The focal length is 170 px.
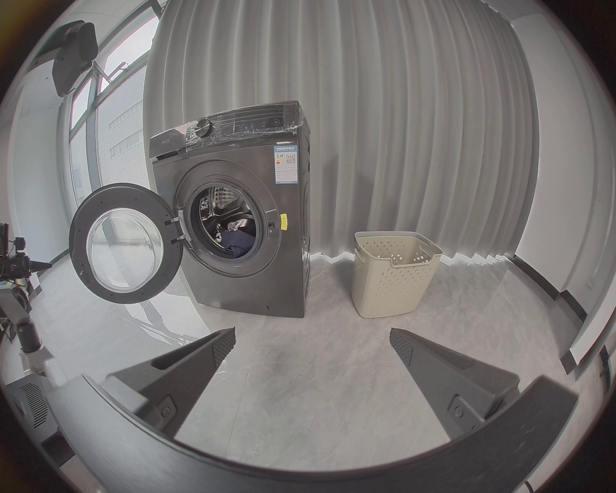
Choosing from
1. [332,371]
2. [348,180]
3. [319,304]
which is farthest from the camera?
[348,180]

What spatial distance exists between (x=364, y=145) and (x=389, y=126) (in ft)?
0.598

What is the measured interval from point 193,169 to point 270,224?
0.329m

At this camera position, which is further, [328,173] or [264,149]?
[328,173]

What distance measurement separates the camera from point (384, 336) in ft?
2.089

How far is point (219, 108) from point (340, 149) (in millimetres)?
792

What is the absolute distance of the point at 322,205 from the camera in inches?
42.03

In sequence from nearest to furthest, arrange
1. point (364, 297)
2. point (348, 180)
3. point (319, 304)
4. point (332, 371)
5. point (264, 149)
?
point (264, 149) → point (332, 371) → point (364, 297) → point (319, 304) → point (348, 180)

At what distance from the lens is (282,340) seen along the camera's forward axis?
64.1 centimetres

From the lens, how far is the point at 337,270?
1.091 metres

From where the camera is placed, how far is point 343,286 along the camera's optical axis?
951 millimetres

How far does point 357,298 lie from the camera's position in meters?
0.760

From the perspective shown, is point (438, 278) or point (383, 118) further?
point (438, 278)

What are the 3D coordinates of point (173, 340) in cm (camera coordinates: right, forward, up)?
(-62.3, 56.9, -43.6)

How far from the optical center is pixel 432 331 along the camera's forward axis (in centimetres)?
61.4

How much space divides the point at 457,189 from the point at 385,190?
55.3 cm

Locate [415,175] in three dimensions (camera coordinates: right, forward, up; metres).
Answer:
(0.682, 0.906, 0.453)

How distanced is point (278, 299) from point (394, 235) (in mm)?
640

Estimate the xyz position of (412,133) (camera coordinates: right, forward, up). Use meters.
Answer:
(0.603, 0.760, 0.657)

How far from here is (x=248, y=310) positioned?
0.741m

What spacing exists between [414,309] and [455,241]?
0.827m

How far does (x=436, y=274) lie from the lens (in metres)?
0.999

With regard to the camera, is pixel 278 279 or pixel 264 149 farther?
pixel 278 279
